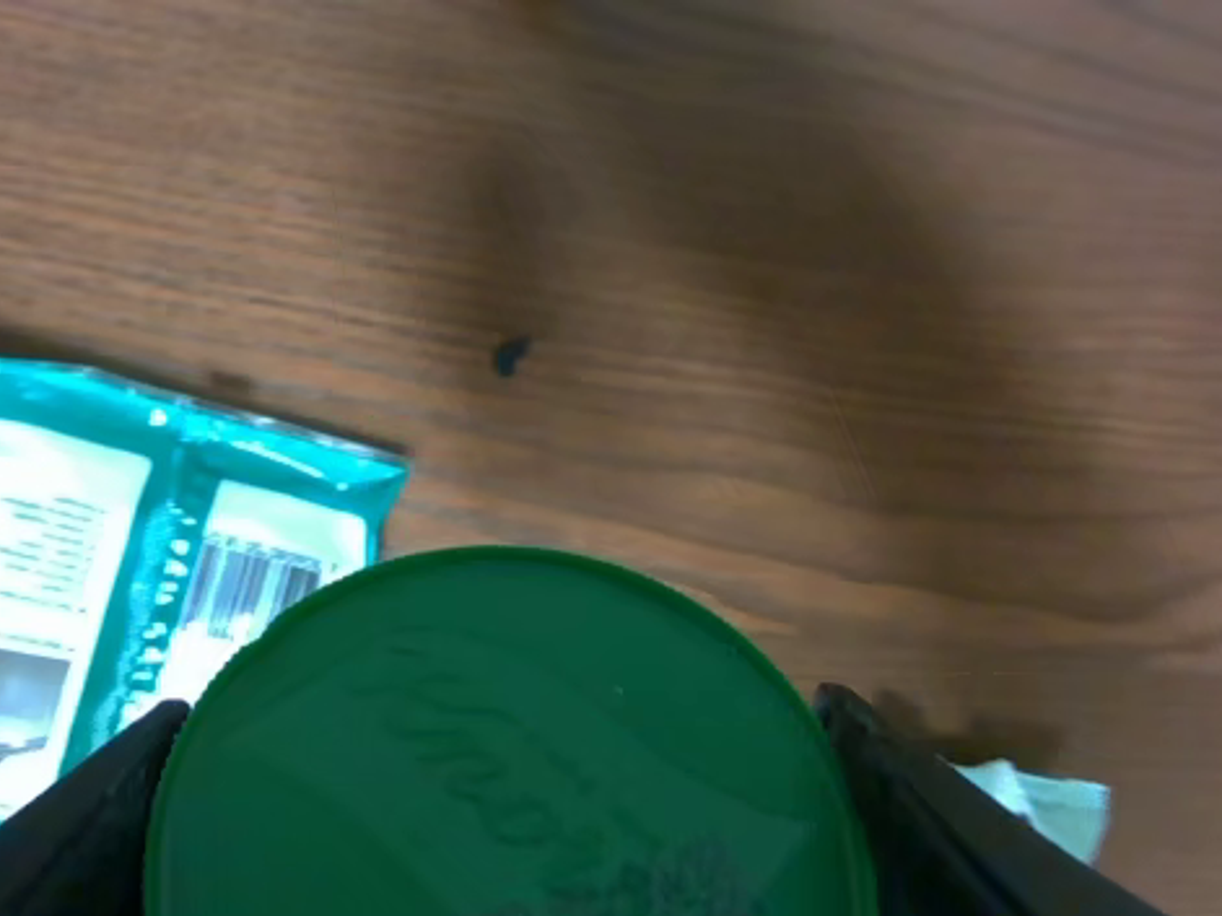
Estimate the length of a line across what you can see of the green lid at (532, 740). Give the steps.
Real size: about 5.7 cm
Opposite edges: (177, 740), (823, 740)
Apparent size = 823 - 177 = 646 px
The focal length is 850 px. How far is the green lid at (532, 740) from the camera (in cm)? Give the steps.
Depth = focal length * real size / apparent size = 850 * 5.7 / 646 = 7.5 cm
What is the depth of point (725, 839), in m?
0.070
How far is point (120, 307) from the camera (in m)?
0.263
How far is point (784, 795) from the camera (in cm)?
7.3
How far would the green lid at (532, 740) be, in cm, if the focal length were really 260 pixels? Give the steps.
Depth = focal length * real size / apparent size = 260 * 5.7 / 646 = 2.3 cm
